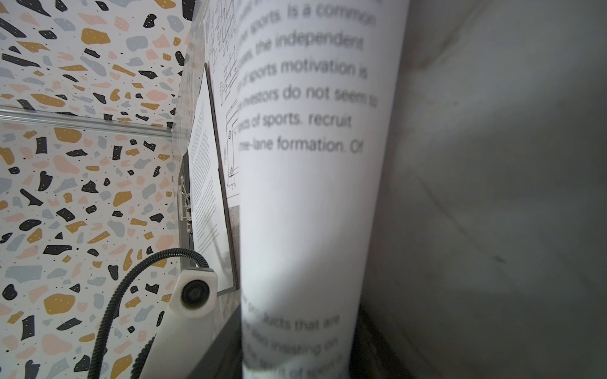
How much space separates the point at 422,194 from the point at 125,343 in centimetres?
96.4

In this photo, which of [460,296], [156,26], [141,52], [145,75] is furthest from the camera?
[145,75]

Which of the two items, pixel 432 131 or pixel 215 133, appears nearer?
pixel 432 131

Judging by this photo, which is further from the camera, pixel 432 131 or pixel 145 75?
pixel 145 75

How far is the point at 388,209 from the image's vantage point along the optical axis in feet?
0.271

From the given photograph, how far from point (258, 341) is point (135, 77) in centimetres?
79.5

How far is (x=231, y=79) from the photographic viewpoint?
0.768ft

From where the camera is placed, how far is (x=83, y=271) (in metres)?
0.663

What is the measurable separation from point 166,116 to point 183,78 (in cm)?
31.5

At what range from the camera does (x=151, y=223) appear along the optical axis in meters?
0.784

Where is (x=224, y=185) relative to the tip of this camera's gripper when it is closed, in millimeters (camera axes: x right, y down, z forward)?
(-90, -52, 164)

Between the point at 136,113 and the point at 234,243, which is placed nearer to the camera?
the point at 234,243

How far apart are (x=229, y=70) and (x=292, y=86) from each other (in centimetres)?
22.4

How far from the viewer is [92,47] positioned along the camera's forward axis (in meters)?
0.511

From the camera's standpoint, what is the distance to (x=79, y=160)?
0.717m

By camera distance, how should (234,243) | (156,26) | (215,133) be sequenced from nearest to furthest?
(234,243) < (215,133) < (156,26)

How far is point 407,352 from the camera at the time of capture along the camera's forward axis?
0.252 feet

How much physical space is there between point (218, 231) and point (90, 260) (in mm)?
711

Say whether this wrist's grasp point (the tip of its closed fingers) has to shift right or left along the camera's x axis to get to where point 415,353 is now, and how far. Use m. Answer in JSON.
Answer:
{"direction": "right", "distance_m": 0.042}

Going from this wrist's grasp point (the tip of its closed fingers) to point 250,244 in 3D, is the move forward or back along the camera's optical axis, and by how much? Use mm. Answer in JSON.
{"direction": "back", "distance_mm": 30}

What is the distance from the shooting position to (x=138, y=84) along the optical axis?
63.4 centimetres

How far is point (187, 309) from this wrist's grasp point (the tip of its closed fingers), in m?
0.122

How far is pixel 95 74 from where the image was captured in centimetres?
58.0

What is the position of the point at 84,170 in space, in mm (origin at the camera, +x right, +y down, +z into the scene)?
(-727, -53, 718)

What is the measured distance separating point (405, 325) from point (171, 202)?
3.050ft

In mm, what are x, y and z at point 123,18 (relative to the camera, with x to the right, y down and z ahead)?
(-384, -347, 463)

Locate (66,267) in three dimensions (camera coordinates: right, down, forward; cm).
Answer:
(-71.1, 23.0, 64.6)
